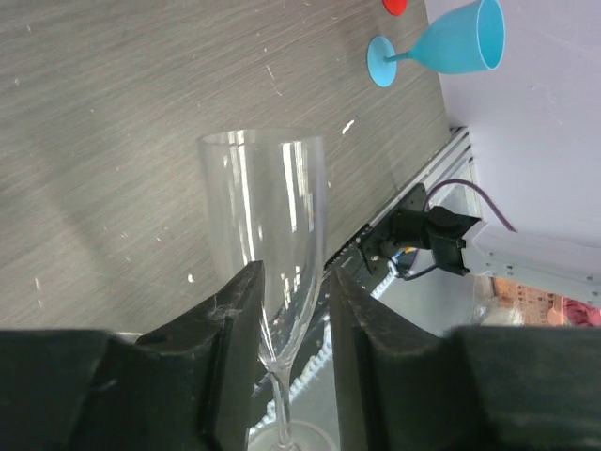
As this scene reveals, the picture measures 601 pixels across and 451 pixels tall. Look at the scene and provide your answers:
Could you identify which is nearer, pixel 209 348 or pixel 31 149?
pixel 209 348

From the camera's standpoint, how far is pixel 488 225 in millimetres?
516

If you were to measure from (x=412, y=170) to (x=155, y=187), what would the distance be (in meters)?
0.467

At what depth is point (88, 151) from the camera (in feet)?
1.057

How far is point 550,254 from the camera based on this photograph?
0.439 m

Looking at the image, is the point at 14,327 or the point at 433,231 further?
the point at 433,231

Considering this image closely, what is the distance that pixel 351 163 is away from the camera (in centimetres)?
55.5

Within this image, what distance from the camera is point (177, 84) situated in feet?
1.203

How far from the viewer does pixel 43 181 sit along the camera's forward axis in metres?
0.302

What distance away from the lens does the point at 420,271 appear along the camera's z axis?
0.711 meters

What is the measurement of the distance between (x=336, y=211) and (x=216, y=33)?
0.280 meters

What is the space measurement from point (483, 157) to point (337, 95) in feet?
1.474

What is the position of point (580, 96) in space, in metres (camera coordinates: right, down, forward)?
(0.475, -0.222, 0.617)

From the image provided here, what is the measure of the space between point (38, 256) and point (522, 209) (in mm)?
873

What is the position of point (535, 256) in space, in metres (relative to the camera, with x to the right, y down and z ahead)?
(0.287, 0.036, 0.446)

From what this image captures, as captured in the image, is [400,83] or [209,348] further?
[400,83]

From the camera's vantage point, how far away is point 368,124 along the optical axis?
571 millimetres
